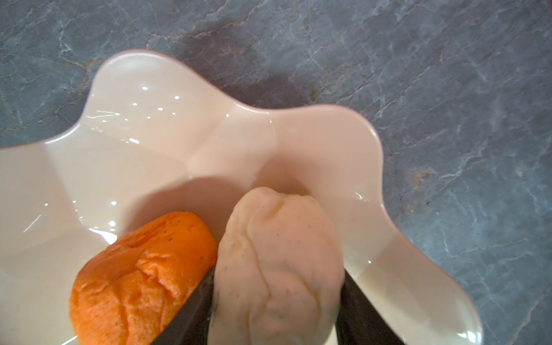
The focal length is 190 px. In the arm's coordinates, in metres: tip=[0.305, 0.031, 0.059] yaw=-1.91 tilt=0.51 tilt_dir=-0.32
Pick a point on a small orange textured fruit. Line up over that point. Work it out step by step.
Small orange textured fruit: at (143, 277)
Where the gripper would land: (270, 278)
Offset right in the image: about -0.051 m
Offset up in the image: about 0.007 m
Image right, in the arm's axes = (cos(yaw), sin(yaw)) = (cos(-1.91), sin(-1.91)) = (-0.333, -0.943)
Image up, in the arm's axes = (-sin(yaw), cos(yaw)) = (0.943, -0.333)
Move = offset right * image right + offset up * image up = -0.051 * (-0.333, -0.943) + 0.007 * (0.943, -0.333) = (0.024, 0.046) m
New position = tip + move = (0.305, 0.031) + (0.024, 0.046) = (0.329, 0.077) m
Distance to move = sqrt(0.024^2 + 0.046^2) = 0.052 m
Lined up before moving (within 0.02 m)? 0.052 >= 0.02, so no
